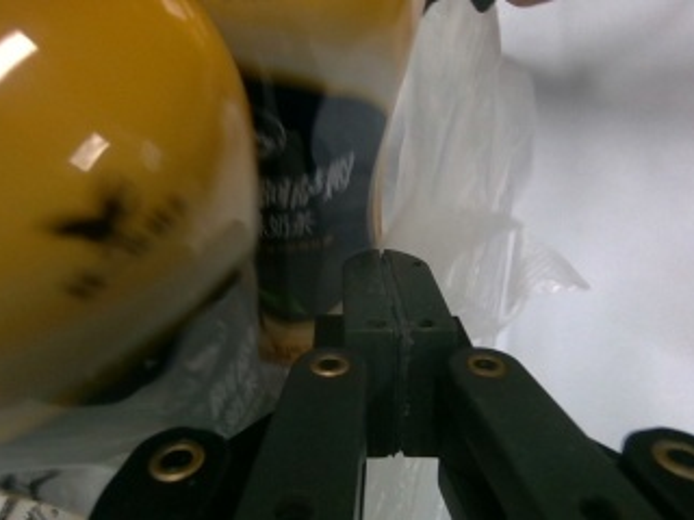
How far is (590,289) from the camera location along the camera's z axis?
0.597ft

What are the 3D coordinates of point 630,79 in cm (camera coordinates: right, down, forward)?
(15.6, -10.0, 26.1)

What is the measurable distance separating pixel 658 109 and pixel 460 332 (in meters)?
0.23

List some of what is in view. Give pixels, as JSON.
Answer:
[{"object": "bottle", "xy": [40, 206]}, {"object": "clear plastic bag", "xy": [463, 183]}]

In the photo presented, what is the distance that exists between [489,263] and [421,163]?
0.06 m

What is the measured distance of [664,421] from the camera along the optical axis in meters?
0.15

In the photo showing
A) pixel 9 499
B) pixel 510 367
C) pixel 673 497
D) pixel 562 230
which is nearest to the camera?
pixel 673 497

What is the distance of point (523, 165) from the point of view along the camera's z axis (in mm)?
219

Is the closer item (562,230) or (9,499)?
(9,499)

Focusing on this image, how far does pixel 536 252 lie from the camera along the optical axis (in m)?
0.19

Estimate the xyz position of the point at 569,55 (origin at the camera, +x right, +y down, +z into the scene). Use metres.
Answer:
(0.128, -0.118, 0.272)

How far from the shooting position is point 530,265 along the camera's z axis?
0.19m

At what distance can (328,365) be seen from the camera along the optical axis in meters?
0.07

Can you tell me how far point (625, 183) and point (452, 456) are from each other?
190mm

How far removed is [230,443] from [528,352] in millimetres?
131

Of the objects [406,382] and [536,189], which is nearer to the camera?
[406,382]

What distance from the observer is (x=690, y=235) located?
19.9 cm

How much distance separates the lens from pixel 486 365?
7.4 cm
